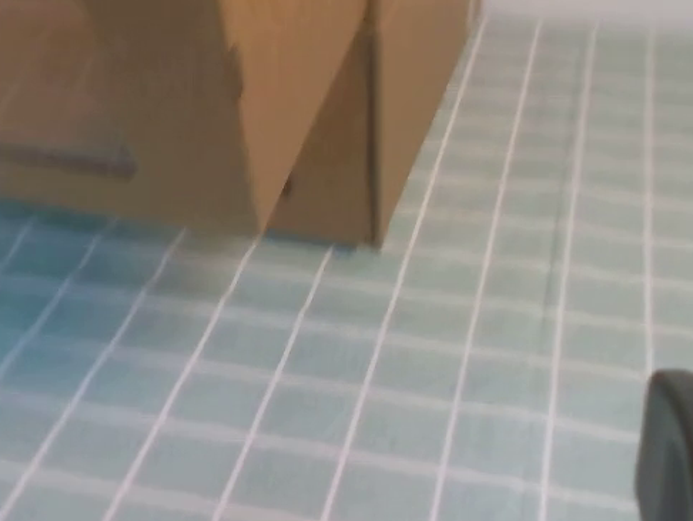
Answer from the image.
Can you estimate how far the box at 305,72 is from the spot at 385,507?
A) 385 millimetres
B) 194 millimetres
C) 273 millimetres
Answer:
B
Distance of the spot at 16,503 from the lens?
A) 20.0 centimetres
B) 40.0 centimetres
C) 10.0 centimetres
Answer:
B
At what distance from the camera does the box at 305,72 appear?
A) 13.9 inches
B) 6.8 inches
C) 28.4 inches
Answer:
A
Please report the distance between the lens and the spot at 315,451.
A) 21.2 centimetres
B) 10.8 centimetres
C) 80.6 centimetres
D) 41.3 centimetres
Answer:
D
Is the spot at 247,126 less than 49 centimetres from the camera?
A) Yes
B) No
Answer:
A
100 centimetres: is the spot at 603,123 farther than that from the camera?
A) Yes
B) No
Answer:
B
